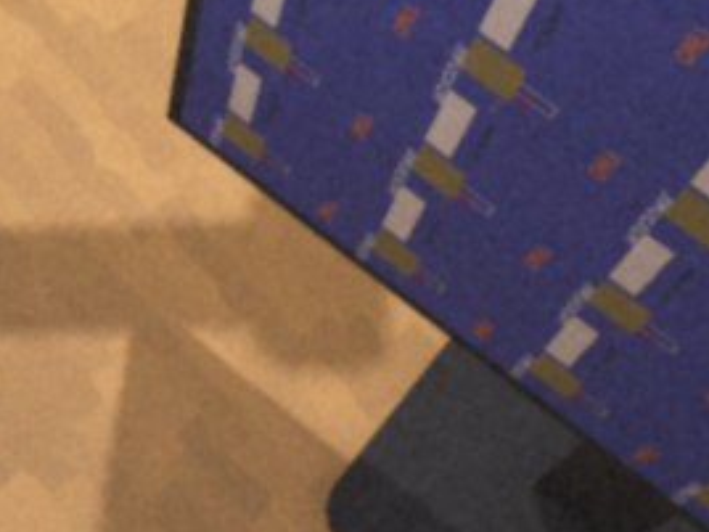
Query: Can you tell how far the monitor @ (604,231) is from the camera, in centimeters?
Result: Roughly 66.5 cm from the viewpoint.
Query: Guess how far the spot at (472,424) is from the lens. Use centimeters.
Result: About 93.5 cm from the camera.
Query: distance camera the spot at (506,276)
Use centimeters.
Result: The spot at (506,276) sits about 74.3 cm away.
